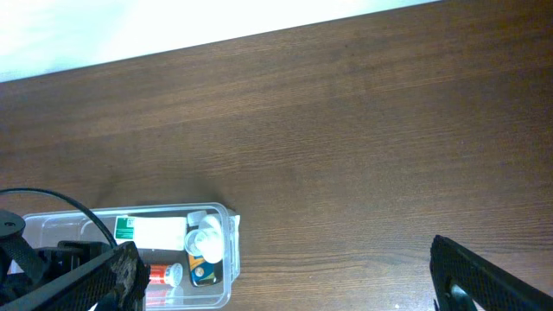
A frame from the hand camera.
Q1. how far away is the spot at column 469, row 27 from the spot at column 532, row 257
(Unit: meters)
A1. Looks like 0.374 m.

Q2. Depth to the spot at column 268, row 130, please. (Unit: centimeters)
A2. Somewhere near 48.6 cm.

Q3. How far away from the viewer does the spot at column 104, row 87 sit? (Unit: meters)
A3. It's roughly 0.548 m from the lens.

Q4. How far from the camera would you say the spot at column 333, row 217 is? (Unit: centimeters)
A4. About 44.5 cm from the camera.

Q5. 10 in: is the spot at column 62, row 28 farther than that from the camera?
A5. Yes

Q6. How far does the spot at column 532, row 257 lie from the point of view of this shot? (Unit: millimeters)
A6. The spot at column 532, row 257 sits about 399 mm away.

